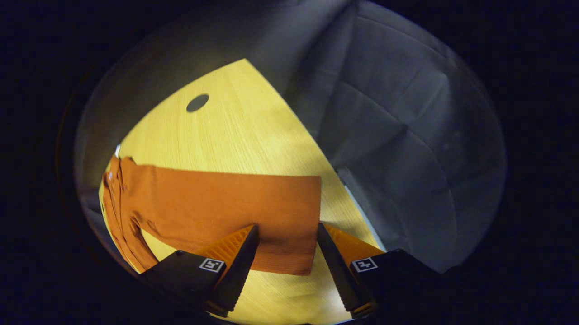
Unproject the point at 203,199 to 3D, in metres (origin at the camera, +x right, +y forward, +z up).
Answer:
(-0.114, 0.161, -0.049)

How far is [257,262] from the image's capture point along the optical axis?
5.18 inches

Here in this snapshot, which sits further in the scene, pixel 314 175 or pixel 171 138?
pixel 171 138

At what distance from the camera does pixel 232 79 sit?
0.804 ft

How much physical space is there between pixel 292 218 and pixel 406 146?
45.4cm

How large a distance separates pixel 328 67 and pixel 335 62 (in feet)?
0.12

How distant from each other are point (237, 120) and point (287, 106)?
8.1 cm

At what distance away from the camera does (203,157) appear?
187 millimetres

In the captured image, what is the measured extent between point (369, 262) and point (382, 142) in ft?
1.62

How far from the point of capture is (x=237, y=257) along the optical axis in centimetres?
7.7

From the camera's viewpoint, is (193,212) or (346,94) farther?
(346,94)

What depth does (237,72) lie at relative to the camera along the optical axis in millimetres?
253

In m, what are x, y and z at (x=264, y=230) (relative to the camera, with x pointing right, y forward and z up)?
(-0.029, 0.147, -0.083)

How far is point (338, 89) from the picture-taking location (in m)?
0.41

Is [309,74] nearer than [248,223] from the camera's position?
No

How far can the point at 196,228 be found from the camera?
14.5cm

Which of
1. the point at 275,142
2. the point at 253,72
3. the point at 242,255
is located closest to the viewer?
the point at 242,255

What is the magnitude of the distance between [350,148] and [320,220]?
1.634 ft

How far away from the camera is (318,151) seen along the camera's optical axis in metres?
0.18

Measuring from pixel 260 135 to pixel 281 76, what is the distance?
13.72 inches

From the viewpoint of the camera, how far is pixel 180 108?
232 millimetres

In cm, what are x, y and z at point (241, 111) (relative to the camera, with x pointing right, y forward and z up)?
(-7.9, 20.9, 10.0)

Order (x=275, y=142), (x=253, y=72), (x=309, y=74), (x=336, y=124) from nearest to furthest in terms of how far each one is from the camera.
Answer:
(x=275, y=142)
(x=253, y=72)
(x=309, y=74)
(x=336, y=124)
